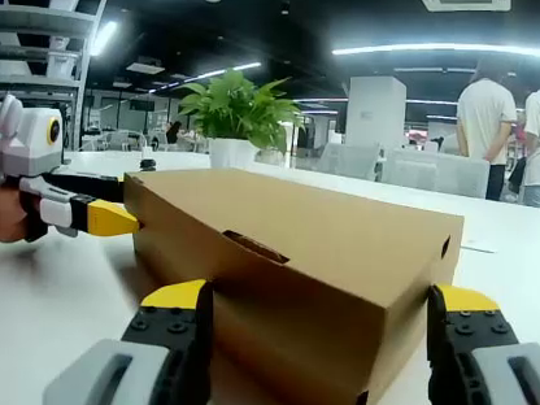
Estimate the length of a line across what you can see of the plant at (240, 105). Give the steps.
Actual span ≈ 16.4 cm
Edges: (234, 138), (246, 80)
Apparent span = √((246 − 234)² + (138 − 80)²) = 59 px
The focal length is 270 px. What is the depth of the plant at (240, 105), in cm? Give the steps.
Depth = focal length × actual span ÷ apparent span = 270 × 16.4 ÷ 59 = 75.1 cm
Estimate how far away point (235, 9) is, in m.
2.96
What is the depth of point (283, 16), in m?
3.12
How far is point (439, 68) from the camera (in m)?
4.12
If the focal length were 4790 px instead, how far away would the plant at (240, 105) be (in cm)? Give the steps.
Depth = focal length × actual span ÷ apparent span = 4790 × 16.4 ÷ 59 = 1331.5 cm
